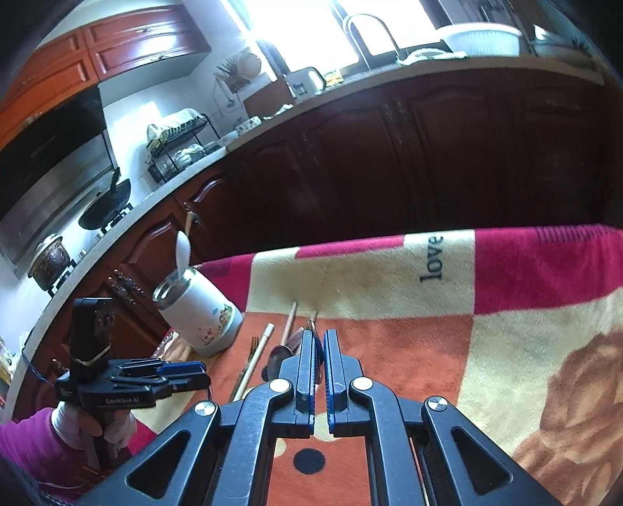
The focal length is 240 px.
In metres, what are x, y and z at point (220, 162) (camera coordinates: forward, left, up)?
(1.029, 0.461, 0.563)

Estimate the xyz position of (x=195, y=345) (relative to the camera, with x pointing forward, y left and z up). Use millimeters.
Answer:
(340, 188, -109)

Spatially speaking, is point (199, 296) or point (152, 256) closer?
point (199, 296)

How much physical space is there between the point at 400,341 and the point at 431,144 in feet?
2.507

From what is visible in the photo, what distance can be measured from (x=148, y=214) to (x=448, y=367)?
1021 millimetres

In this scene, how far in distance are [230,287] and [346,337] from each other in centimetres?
26.2

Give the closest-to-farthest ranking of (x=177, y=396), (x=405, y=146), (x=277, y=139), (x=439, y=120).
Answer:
(x=177, y=396) < (x=439, y=120) < (x=405, y=146) < (x=277, y=139)

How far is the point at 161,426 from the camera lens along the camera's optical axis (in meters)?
0.274

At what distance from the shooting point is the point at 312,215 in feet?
3.817

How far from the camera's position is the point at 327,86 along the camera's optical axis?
1024 millimetres

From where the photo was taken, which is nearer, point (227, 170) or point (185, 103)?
point (227, 170)

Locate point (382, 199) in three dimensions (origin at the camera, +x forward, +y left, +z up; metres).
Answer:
(0.940, -0.289, 0.321)

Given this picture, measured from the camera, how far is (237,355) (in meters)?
0.333

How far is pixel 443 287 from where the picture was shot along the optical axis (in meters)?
0.228

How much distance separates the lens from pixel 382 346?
0.243 m

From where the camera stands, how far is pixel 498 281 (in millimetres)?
192

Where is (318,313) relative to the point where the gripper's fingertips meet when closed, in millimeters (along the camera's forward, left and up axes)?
(192, -5, -13)

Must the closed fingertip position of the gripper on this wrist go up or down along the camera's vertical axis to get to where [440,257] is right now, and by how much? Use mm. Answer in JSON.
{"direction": "up", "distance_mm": 57}

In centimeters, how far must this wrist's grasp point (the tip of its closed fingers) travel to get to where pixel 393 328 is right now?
14.8

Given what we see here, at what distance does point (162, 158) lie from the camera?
115.8 centimetres

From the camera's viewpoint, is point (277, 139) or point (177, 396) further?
point (277, 139)

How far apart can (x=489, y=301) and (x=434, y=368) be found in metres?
0.087

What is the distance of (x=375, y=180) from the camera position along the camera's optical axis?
2.912 feet

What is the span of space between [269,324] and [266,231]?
1.038m

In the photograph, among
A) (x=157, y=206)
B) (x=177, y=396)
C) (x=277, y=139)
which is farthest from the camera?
(x=277, y=139)

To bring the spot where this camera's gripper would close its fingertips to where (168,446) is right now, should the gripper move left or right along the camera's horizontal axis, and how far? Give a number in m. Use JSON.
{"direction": "left", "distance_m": 0.044}

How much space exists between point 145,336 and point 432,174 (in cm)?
125.9
